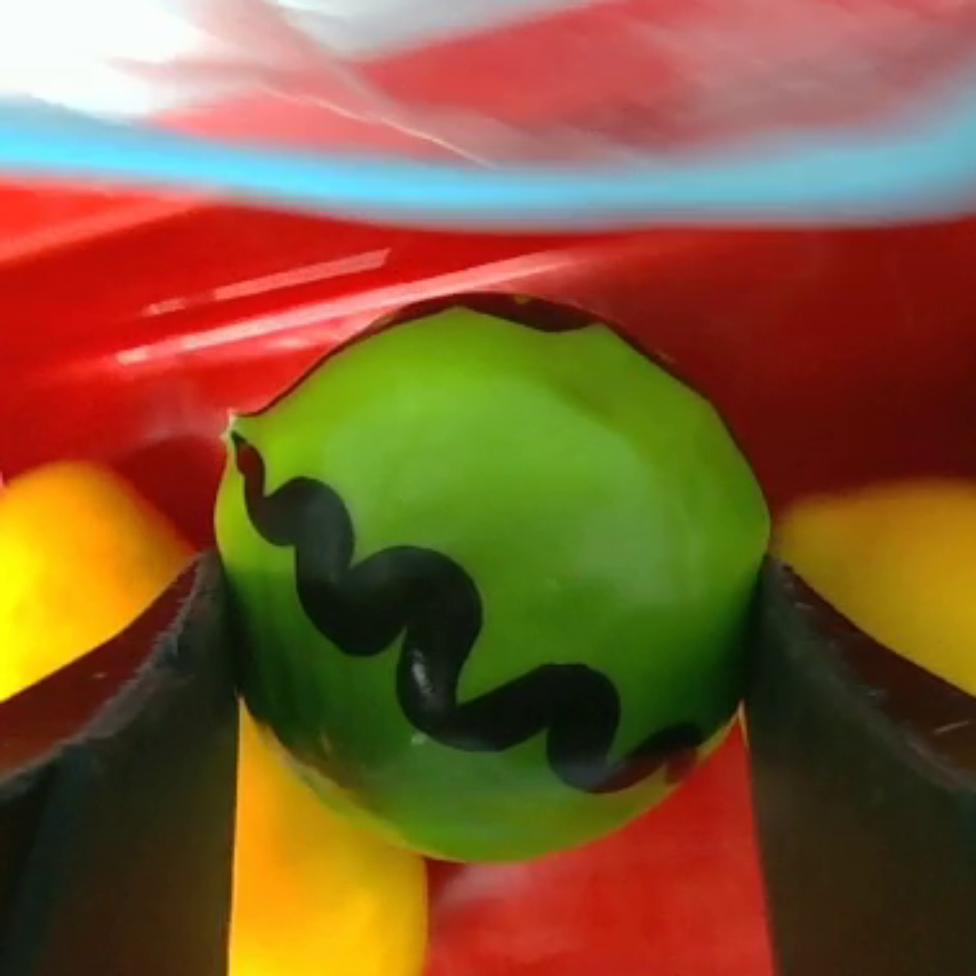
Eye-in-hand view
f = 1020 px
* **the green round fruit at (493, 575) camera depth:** 110 mm
